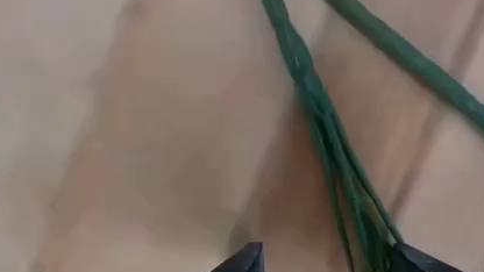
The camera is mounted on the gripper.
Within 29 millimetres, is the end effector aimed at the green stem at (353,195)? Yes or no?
Yes.
